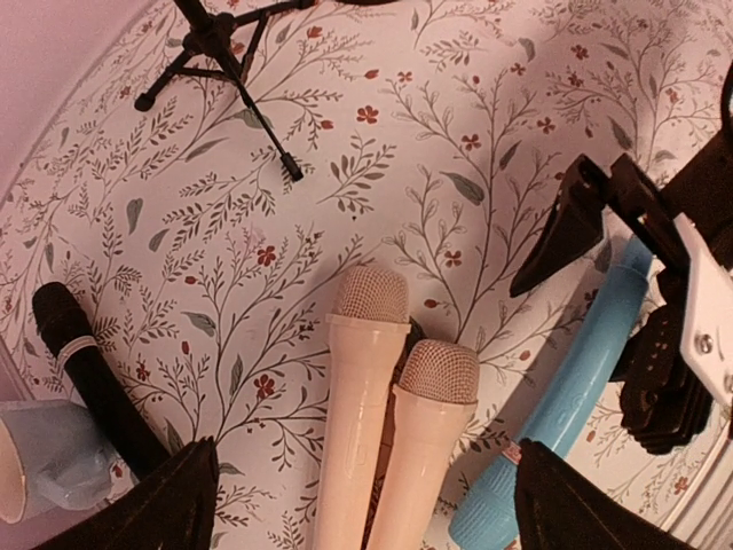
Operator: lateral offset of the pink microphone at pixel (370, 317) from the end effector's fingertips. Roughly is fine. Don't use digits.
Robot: Three millimetres to the right.
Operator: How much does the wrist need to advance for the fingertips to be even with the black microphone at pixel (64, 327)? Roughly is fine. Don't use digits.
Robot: One hundred thirty-seven millimetres.
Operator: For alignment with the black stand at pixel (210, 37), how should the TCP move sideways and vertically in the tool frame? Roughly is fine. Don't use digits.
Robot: One hundred six millimetres to the left and one hundred thirty-six millimetres up.
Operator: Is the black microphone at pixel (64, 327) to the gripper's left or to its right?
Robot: Left.
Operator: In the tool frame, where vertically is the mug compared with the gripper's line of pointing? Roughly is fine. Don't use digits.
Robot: One hundred four millimetres down.
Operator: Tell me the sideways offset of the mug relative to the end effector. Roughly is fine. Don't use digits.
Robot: Two hundred three millimetres to the left.
